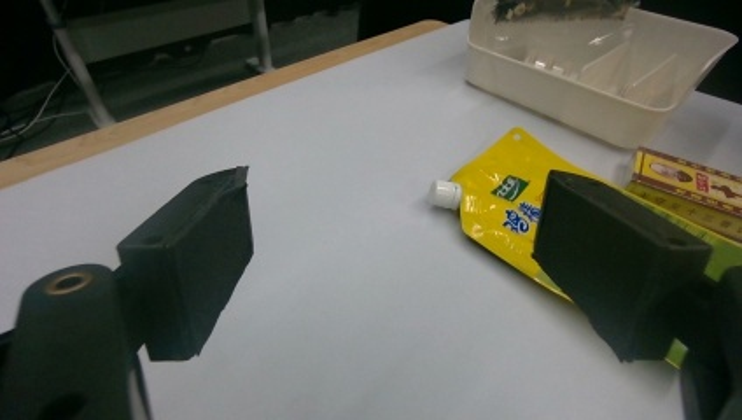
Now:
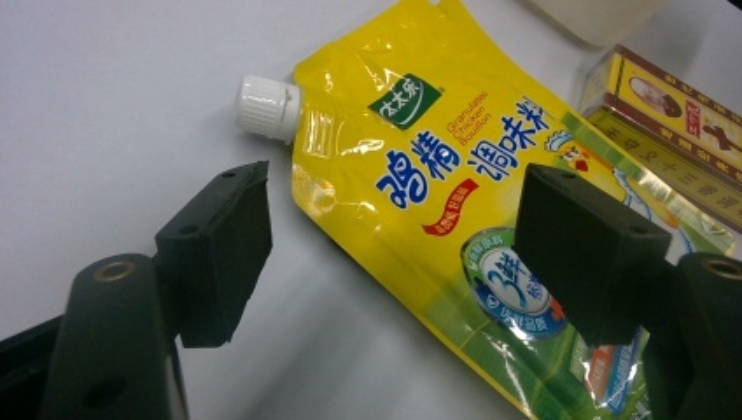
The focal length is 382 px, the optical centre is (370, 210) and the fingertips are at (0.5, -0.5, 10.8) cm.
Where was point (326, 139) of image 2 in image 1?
[474, 205]
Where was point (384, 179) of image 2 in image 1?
[506, 222]
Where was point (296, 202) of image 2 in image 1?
[464, 231]
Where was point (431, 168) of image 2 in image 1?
[529, 218]
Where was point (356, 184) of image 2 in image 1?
[492, 224]
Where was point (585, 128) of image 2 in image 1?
[624, 194]
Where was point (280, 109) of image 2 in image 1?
[453, 193]
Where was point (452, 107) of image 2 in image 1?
[536, 189]
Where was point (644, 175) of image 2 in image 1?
[673, 217]
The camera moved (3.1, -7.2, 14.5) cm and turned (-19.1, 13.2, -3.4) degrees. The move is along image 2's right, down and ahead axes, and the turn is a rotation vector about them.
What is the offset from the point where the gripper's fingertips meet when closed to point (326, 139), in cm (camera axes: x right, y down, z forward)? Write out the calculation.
Same point in image 1: (474, 205)
Lens distortion: small
With the camera's turn undone = (474, 205) rotated by (19.1, -13.2, 3.4) degrees = (390, 78)
Parallax in x = 390 - 326 = 64 px
Pixels from centre = 390 - 370 = 20 px
Depth = (focal length × move right - pixels from centre × move ahead) / parallax = (382 × 3.1 - 20 × 14.5) / 64 = (1184.2 - 290) / 64 = 894.2 / 64 = 14.0 cm
Right of the camera = (x - centre x) × depth / focal length = (326 - 370) × 14.0 / 382 = -1.6 cm
Down from the camera = (y - centre y) × depth / focal length = (139 - 210) × 14.0 / 382 = -2.6 cm
Offset = (right, down, depth) - fingertips = (-1.6, -2.6, 14.0) - (0.5, -0.5, 10.8) = (-2.1, -2.1, 3.2) cm
Would the fingertips close on that exact spot? no
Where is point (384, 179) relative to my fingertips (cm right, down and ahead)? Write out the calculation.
Same point in image 1: (506, 222)
Lens distortion: small
With the camera's turn undone = (506, 222) rotated by (19.1, -13.2, 3.4) degrees = (419, 99)
Parallax in y = 99 - 179 = -80 px
Pixels from centre = 99 - 210 = -111 px
Depth = (focal length × move down - pixels from centre × move ahead) / parallax = (382 × (-7.2) - (-111) × 14.5) / (-80) = (-2750.4 - (-1609.5)) / (-80) = -1140.9 / (-80) = 14.3 cm
Right of the camera = (x - centre x) × depth / focal length = (384 - 370) × 14.3 / 382 = 0.5 cm
Down from the camera = (y - centre y) × depth / focal length = (179 - 210) × 14.3 / 382 = -1.2 cm
Offset = (right, down, depth) - fingertips = (0.5, -1.2, 14.3) - (0.5, -0.5, 10.8) = (0.0, -0.7, 3.5) cm
Would the fingertips close on that exact spot? no
